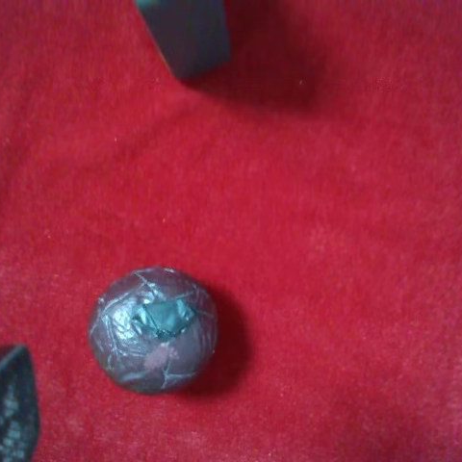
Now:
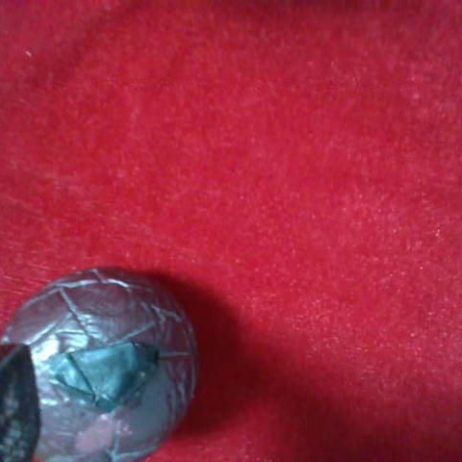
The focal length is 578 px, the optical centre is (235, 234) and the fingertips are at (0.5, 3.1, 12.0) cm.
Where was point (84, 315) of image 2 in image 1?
[152, 284]
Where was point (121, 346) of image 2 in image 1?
[174, 301]
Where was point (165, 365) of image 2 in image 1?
[200, 317]
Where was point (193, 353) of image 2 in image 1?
[216, 318]
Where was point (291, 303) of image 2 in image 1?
[278, 300]
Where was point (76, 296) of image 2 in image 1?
[146, 275]
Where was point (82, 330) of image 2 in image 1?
[151, 292]
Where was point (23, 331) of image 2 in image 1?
[114, 294]
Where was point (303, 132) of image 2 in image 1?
[285, 189]
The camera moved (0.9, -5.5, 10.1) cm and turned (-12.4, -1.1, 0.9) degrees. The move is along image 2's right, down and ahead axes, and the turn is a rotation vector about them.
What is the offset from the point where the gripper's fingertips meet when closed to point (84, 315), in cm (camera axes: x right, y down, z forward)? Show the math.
In image 1: (152, 284)
Lens distortion: small
Corrected for the turn = (152, 284) rotated by (12.4, 1.1, -0.9) degrees = (163, 160)
Disparity in y = 160 - 315 = -155 px
Pixels from centre = 160 - 234 = -74 px
Depth = (focal length × move down - pixels from centre × move ahead) / disparity = (578 × (-5.5) - (-74) × 10.1) / (-155) = (-3179 - (-747.4)) / (-155) = -2431.6 / (-155) = 15.7 cm
Right of the camera = (x - centre x) × depth / focal length = (84 - 235) × 15.7 / 578 = -4.1 cm
Down from the camera = (y - centre y) × depth / focal length = (315 - 234) × 15.7 / 578 = 2.2 cm
From the fingertips = (right, down, depth) - fingertips = (-4.1, 2.2, 15.7) - (0.5, 3.1, 12.0) = (-4.6, -0.9, 3.7) cm
Is that point where the fingertips would close? no
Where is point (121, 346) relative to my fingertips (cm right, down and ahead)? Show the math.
In image 1: (174, 301)
Lens distortion: small
Corrected for the turn = (174, 301) rotated by (12.4, 1.1, -0.9) degrees = (185, 176)
Disparity in y = 176 - 346 = -170 px
Pixels from centre = 176 - 234 = -58 px
Depth = (focal length × move down - pixels from centre × move ahead) / disparity = (578 × (-5.5) - (-58) × 10.1) / (-170) = (-3179 - (-585.8)) / (-170) = -2593.2 / (-170) = 15.3 cm
Right of the camera = (x - centre x) × depth / focal length = (121 - 235) × 15.3 / 578 = -3.0 cm
Down from the camera = (y - centre y) × depth / focal length = (346 - 234) × 15.3 / 578 = 3.0 cm
From the fingertips = (right, down, depth) - fingertips = (-3.0, 3.0, 15.3) - (0.5, 3.1, 12.0) = (-3.5, -0.1, 3.3) cm
Is that point where the fingertips would close? no
